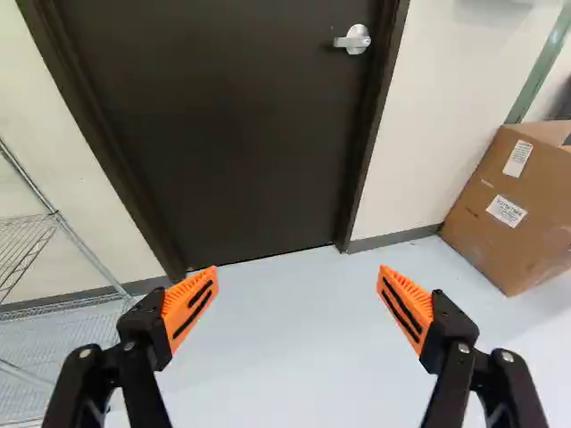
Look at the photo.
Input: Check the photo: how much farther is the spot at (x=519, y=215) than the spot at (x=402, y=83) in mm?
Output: Estimated 165 mm.
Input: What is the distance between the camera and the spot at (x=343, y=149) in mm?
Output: I'd say 941 mm.
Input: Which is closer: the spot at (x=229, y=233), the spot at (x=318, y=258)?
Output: The spot at (x=229, y=233) is nearer the lens.
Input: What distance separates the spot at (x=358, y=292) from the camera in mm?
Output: Roughly 1075 mm from the viewpoint.
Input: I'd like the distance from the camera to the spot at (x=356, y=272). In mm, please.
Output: Estimated at 1163 mm.
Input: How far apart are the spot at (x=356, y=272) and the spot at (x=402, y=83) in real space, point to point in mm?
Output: Best guess: 875 mm.
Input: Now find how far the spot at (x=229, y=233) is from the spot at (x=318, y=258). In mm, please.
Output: Approximately 529 mm.
